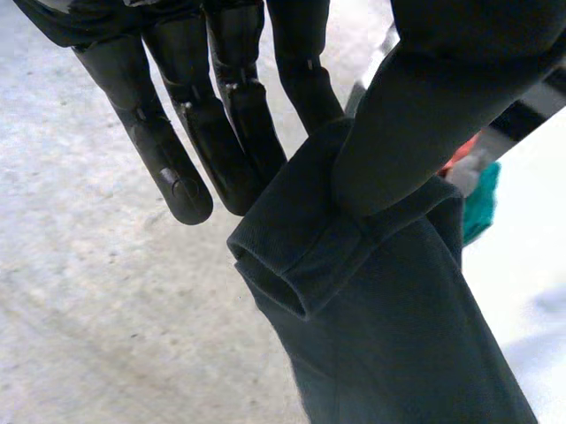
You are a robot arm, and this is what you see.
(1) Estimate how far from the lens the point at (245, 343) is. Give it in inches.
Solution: About 29.8 inches.
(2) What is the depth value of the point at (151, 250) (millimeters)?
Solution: 792 millimeters.
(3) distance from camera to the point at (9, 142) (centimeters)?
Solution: Looks like 80.4 centimeters.
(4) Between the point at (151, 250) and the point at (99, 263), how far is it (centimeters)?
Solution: Looks like 10.9 centimeters.
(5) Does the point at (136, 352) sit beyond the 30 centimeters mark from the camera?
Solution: yes
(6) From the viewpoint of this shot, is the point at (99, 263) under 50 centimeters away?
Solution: no
